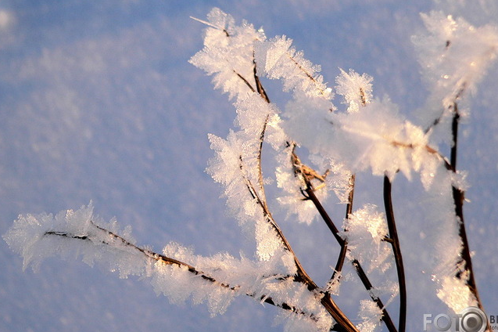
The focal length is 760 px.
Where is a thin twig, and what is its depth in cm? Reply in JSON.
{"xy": [185, 265], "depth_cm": 20.0}
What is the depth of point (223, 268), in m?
0.203
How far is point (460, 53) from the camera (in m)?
0.164
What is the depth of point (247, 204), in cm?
20.6
